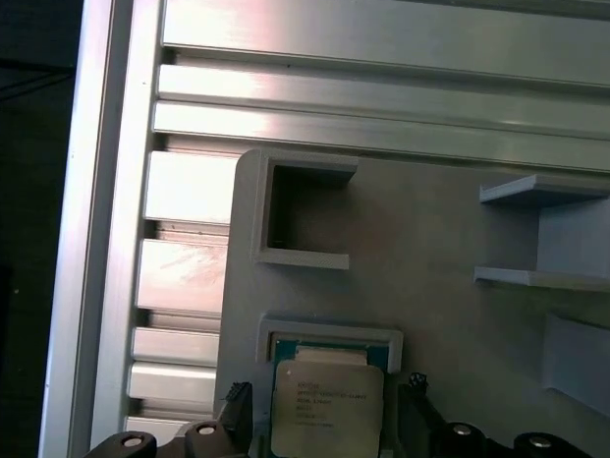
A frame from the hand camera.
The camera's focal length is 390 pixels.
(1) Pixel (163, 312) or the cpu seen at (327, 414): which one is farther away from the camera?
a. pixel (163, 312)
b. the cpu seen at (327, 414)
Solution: a
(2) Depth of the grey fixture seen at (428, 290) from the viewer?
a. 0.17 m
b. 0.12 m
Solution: a
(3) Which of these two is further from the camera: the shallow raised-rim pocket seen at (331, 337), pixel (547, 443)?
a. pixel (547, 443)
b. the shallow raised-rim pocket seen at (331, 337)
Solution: b
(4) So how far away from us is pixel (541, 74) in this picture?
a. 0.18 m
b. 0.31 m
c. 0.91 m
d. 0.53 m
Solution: a
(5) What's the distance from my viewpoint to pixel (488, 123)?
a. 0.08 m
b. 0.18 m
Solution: b
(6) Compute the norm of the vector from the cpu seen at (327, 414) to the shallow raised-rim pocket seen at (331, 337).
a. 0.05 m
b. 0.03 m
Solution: b
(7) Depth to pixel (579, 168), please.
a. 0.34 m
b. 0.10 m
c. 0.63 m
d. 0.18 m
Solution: d
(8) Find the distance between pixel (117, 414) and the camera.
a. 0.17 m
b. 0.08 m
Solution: a
